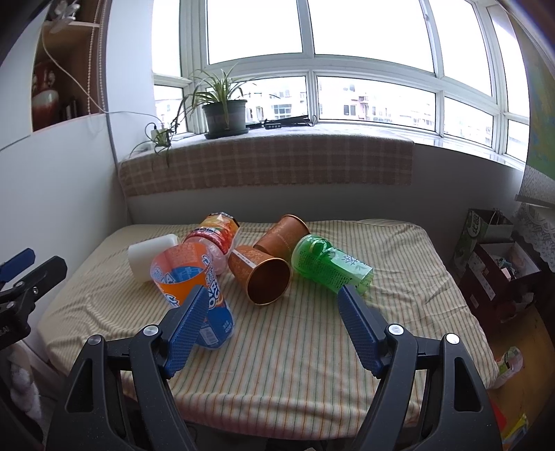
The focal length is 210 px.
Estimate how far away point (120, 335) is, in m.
0.234
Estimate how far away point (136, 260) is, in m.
0.315
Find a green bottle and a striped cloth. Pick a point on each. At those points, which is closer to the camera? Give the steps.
Green bottle: at (315, 259), depth ≈ 29.8 cm
Striped cloth: at (288, 376), depth ≈ 19.9 cm
Comparison: 19.9 < 29.8
Closer to the camera: striped cloth
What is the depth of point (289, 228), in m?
0.361
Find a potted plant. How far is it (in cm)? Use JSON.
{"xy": [212, 93], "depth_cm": 56.3}
